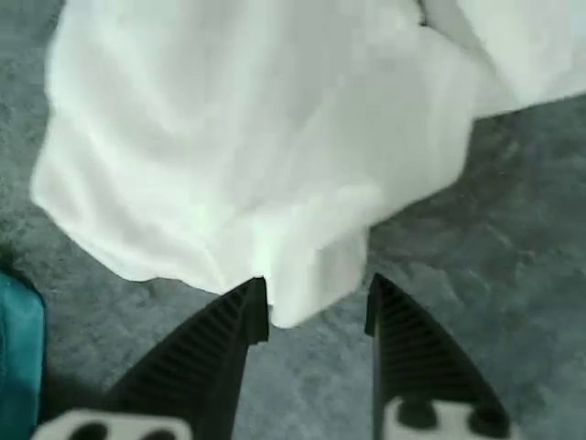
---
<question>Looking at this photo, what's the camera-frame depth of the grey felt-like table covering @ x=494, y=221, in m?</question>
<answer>0.184 metres.</answer>
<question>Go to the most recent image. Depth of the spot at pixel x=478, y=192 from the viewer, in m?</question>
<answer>0.181 metres.</answer>
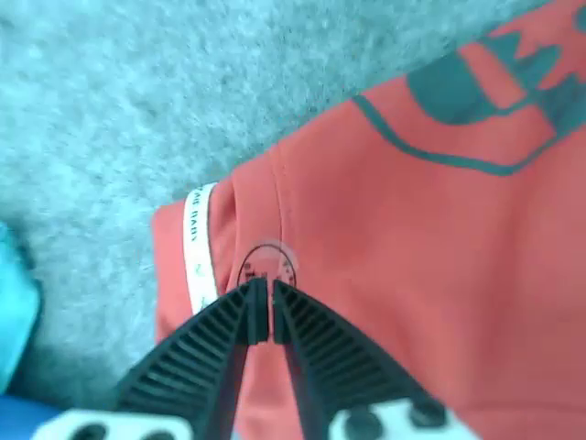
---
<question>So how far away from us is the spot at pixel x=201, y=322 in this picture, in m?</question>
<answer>0.107 metres.</answer>
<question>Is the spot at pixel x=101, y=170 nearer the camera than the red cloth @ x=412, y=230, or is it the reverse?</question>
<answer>The red cloth @ x=412, y=230.</answer>
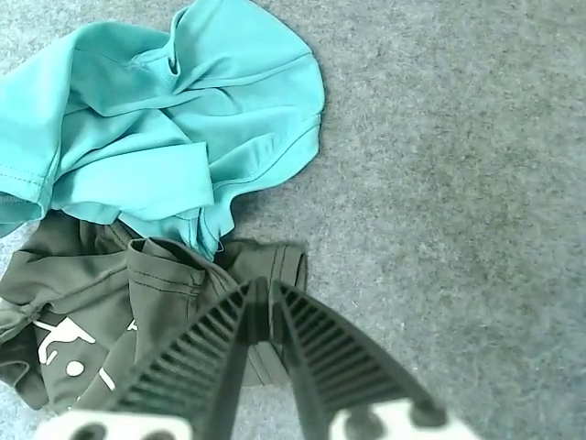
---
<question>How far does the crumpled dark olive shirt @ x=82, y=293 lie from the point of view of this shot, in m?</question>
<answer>0.261 metres.</answer>
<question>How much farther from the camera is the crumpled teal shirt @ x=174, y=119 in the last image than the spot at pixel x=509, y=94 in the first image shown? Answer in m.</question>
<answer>0.153 metres.</answer>
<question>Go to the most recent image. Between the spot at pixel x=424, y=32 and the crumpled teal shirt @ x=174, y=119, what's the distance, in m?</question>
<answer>0.203 metres.</answer>
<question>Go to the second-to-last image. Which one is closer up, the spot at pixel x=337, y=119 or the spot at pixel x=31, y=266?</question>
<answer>The spot at pixel x=337, y=119.</answer>
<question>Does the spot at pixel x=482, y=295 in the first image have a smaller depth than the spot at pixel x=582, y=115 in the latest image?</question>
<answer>Yes.</answer>
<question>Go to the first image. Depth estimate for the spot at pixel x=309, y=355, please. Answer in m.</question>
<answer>0.211 metres.</answer>
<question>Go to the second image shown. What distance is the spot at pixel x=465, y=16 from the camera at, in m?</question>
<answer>0.161 metres.</answer>
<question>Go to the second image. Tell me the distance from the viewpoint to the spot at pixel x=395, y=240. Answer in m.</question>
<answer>0.156 metres.</answer>
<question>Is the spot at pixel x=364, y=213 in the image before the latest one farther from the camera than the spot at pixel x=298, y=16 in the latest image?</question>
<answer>No.</answer>
